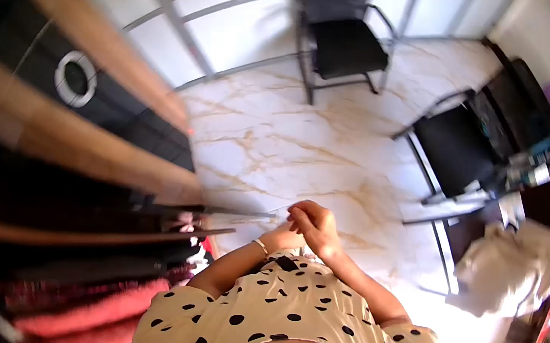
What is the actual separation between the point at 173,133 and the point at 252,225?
789mm

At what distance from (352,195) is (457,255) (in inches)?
30.46

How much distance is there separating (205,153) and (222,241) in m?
0.642

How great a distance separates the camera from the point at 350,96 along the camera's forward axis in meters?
1.541

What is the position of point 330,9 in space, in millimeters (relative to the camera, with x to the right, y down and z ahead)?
(359, -1111, 1265)

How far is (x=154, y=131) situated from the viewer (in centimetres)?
128.4

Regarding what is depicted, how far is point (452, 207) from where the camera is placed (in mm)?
1146

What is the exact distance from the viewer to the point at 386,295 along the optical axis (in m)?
0.361

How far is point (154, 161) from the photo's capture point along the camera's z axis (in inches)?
53.84

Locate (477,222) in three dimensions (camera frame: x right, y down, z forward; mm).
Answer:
(1052, 295, 845)

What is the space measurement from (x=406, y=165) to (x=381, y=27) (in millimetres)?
918

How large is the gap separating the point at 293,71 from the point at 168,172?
3.870ft

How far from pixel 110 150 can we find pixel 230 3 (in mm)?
1125

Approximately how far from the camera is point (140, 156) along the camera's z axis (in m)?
1.287

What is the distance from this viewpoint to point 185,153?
1.486 meters

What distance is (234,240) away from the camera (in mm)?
1506

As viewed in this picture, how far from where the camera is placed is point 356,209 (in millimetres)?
1415

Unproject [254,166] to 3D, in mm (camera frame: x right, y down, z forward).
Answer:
(-138, -34, 1563)
